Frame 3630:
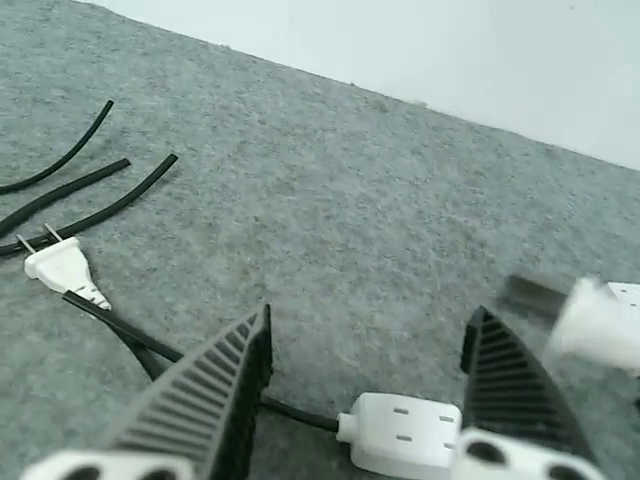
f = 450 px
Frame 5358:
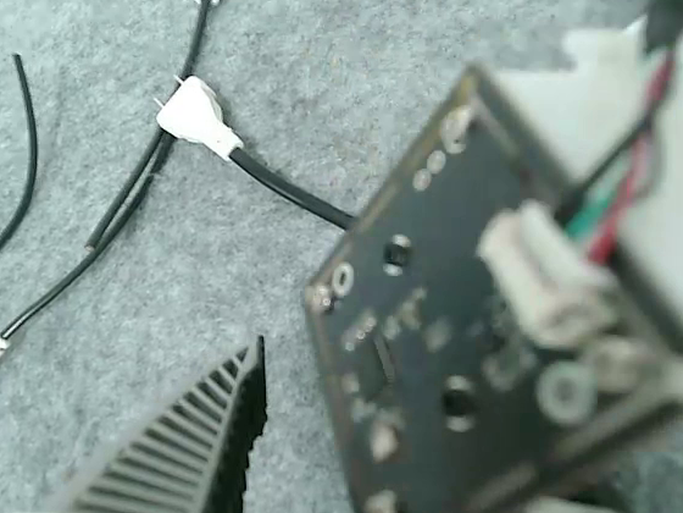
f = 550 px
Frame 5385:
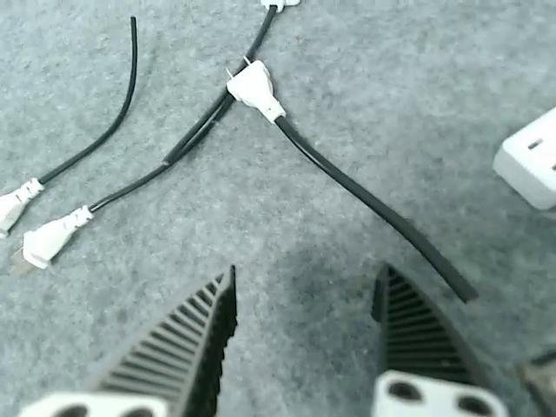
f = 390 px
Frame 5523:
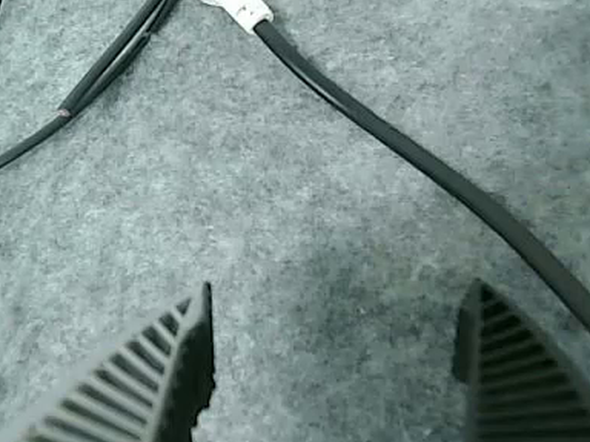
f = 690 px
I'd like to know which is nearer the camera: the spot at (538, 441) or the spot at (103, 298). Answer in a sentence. The spot at (538, 441) sits closer.
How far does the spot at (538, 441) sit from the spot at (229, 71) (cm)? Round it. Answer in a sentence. That's roughly 13 cm.
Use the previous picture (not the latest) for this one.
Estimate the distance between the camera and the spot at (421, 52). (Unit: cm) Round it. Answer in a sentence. It's about 18 cm away.
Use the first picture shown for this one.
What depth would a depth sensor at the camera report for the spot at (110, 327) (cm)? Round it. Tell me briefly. Around 17 cm.
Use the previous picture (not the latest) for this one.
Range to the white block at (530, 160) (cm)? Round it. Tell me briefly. Somewhere near 14 cm.
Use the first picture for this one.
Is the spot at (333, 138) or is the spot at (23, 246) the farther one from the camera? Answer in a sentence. The spot at (333, 138) lies farther out.
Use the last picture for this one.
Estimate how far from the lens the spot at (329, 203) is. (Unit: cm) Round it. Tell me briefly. About 17 cm from the camera.
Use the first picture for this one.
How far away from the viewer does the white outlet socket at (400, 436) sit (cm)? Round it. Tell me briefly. Close to 17 cm.
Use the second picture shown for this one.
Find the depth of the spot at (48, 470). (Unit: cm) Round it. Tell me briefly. Approximately 17 cm.
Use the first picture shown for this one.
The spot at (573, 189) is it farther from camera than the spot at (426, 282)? Yes.
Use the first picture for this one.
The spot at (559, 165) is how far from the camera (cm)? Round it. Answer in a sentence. It's roughly 38 cm from the lens.
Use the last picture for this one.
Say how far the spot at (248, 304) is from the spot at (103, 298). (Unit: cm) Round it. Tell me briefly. Roughly 4 cm.
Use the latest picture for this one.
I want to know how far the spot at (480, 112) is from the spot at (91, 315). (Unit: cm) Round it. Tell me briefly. Best guess: 11 cm.
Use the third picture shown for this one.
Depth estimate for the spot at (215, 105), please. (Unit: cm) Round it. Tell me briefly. 20 cm.
